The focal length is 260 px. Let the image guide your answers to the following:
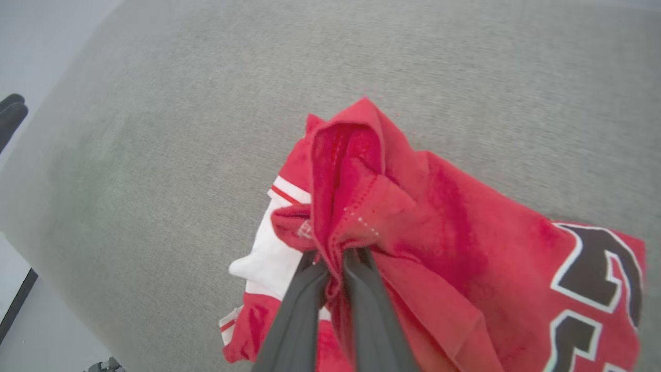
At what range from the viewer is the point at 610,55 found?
188 millimetres

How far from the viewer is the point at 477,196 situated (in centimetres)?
14.8

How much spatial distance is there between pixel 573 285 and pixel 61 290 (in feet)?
1.489

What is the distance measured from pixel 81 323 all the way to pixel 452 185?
1.193 ft

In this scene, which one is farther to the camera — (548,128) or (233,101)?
(233,101)

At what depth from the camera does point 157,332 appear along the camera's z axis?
0.213 m

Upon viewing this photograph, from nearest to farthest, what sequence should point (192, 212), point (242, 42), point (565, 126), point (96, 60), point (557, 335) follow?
1. point (557, 335)
2. point (565, 126)
3. point (192, 212)
4. point (242, 42)
5. point (96, 60)

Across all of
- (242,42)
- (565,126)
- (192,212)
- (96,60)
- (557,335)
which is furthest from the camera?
(96,60)

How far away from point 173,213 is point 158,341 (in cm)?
10.9

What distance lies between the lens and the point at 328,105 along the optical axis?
8.76 inches

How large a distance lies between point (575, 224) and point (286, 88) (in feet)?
0.788

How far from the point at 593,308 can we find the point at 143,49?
1.702 feet

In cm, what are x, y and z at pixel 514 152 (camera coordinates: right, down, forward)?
(12.8, -2.3, 17.4)

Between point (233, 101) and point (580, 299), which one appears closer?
point (580, 299)

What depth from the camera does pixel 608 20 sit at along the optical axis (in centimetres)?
20.1

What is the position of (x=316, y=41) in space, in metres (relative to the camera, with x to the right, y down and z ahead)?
(-0.013, -0.147, 0.259)

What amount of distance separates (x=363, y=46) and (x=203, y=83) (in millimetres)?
176

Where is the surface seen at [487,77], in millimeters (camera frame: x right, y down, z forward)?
(125, -86, 199)

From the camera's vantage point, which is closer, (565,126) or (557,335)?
(557,335)

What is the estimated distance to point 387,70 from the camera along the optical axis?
0.222 metres

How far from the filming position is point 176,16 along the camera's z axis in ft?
1.179

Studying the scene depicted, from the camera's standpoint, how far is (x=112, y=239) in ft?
0.827

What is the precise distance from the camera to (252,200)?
210 millimetres
